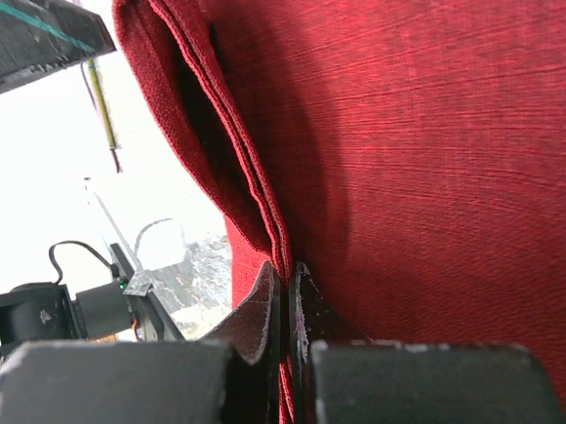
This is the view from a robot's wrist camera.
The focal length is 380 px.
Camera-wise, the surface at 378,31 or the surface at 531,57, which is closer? the surface at 531,57
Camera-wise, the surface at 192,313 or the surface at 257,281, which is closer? the surface at 257,281
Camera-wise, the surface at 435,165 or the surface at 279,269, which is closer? the surface at 435,165
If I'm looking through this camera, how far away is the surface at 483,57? 8.3 centimetres
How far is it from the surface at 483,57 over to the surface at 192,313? 28.3 centimetres
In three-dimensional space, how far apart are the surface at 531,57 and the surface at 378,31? 3.9 centimetres
